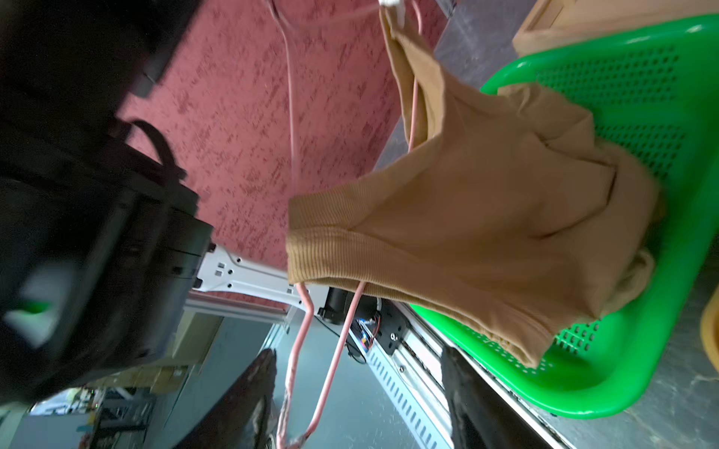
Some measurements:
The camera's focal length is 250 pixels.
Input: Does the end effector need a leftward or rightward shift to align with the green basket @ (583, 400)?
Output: right
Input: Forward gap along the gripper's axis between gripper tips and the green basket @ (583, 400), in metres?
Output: 0.063 metres
